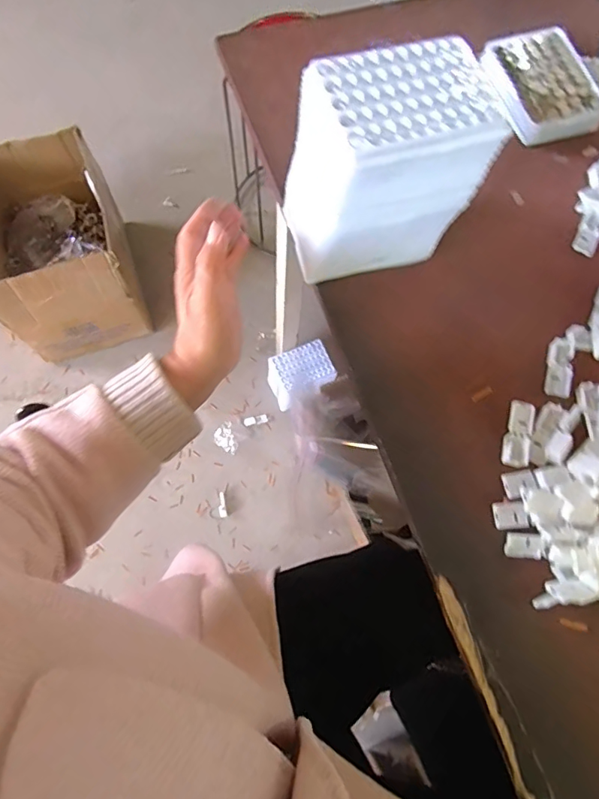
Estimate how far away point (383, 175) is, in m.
0.36
